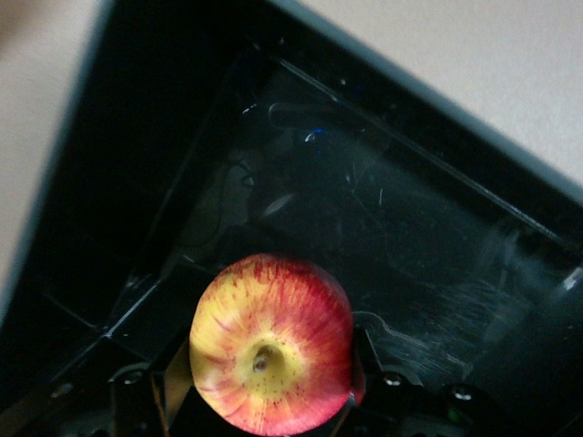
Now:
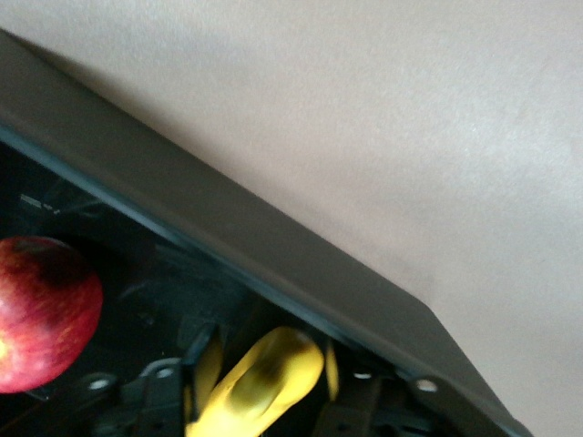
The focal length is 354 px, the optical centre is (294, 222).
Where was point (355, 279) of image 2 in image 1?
out of view
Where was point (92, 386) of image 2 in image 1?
on the gripper
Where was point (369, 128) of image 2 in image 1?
out of view
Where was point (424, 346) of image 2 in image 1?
out of view
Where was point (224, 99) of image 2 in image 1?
[485, 105]
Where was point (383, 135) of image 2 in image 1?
out of view
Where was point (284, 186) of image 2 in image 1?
hidden
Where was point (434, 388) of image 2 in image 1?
on the gripper
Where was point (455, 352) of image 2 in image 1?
out of view
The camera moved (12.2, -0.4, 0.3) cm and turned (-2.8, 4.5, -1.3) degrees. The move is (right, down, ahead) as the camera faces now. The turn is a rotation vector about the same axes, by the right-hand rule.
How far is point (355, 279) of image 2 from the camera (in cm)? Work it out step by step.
Same point in image 1: out of view, so can't triangulate
Estimated depth ≈ 16.6 cm
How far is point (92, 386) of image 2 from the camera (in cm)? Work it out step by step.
Same point in image 1: it moves with the camera, so can't triangulate
Estimated depth ≈ 10.6 cm
